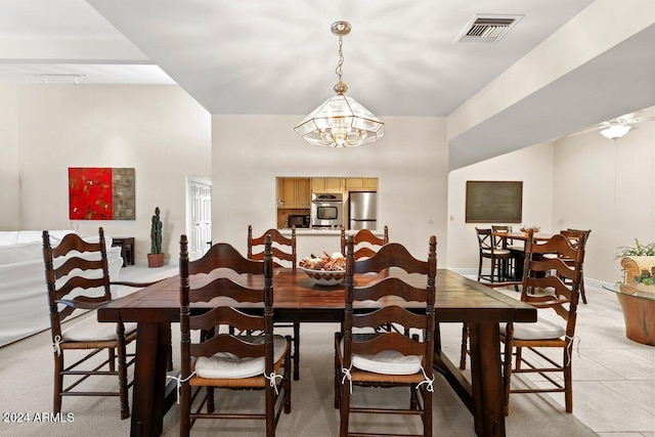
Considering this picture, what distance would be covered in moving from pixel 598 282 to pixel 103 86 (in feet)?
34.2

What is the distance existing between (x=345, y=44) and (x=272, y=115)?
2267 millimetres

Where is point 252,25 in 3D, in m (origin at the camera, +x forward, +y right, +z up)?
(2.41, -0.56, 1.44)

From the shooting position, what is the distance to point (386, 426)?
191 cm

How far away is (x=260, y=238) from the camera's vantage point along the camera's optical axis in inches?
122

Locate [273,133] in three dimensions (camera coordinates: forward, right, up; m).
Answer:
(4.79, -0.79, 1.26)

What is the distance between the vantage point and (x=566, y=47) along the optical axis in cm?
240

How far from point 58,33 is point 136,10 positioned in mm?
2377

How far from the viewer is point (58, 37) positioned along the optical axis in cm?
375

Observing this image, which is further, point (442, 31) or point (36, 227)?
point (36, 227)

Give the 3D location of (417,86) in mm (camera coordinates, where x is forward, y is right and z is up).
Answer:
(3596, 993, 1464)

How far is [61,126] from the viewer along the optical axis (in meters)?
7.21

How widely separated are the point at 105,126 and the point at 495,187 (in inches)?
335

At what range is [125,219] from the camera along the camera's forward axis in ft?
24.0

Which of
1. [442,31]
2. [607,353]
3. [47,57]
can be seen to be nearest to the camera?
[442,31]

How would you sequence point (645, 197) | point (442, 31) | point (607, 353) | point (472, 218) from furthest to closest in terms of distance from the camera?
point (472, 218) → point (645, 197) → point (607, 353) → point (442, 31)

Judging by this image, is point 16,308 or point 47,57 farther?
point 47,57

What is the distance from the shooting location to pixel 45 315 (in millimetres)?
3320

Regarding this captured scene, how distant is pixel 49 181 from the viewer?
7.25m

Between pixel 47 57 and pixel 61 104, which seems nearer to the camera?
pixel 47 57

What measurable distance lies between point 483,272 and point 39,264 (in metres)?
7.00

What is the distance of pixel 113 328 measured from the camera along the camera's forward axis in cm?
202

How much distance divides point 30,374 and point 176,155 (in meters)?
5.59
